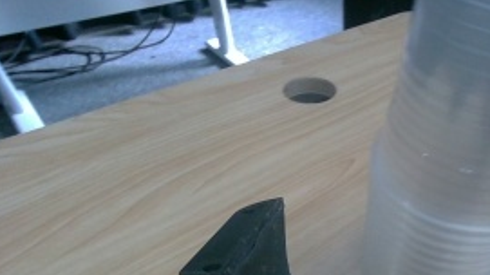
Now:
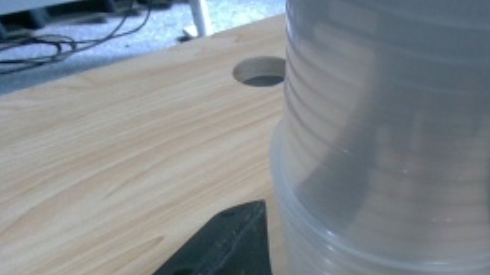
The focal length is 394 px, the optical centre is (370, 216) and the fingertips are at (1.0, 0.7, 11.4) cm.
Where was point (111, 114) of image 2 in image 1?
[188, 125]
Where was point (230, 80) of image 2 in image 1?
[282, 97]
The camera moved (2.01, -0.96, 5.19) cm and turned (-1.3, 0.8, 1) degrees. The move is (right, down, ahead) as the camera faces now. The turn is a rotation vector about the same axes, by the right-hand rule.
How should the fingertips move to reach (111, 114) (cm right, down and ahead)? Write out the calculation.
In image 1: (188, 125)
Lens distortion: small
With the camera's turn undone = (188, 125) rotated by (1.3, -0.8, -1) degrees = (179, 118)
Disparity in x = 179 − 111 = 68 px
Pixels from centre = 179 − 370 = -191 px
Depth = (focal length × move right − pixels from centre × move ahead) / disparity = (394 × 2.01 − (-191) × 5.19) / 68 = (791.94 − (-991.29)) / 68 = 1783.23 / 68 = 26.2 cm
Right of the camera ≈ -17.4 cm
Down from the camera ≈ -6.8 cm
From the fingertips = (right, down, depth) − fingertips = (-17.4, -6.8, 26.2) − (1.0, 0.7, 11.4) = (-18.4, -7.5, 14.8) cm
Would closing now pinch that exact spot? no
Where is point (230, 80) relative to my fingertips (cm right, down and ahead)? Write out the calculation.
In image 1: (282, 97)
Lens distortion: small
With the camera's turn undone = (282, 97) rotated by (1.3, -0.8, -1) degrees = (273, 88)
Disparity in x = 273 − 230 = 43 px
Pixels from centre = 273 − 370 = -97 px
Depth = (focal length × move right − pixels from centre × move ahead) / disparity = (394 × 2.01 − (-97) × 5.19) / 43 = (791.94 − (-503.43)) / 43 = 1295.37 / 43 = 30.1 cm
Right of the camera = (x − centre x) × depth / focal length = (230 − 370) × 30.1 / 394 = -10.7 cm
Down from the camera = (y − centre y) × depth / focal length = (80 − 216) × 30.1 / 394 = -10.4 cm
From the fingertips = (right, down, depth) − fingertips = (-10.7, -10.4, 30.1) − (1.0, 0.7, 11.4) = (-11.7, -11.1, 18.7) cm
Would closing now pinch that exact spot? no
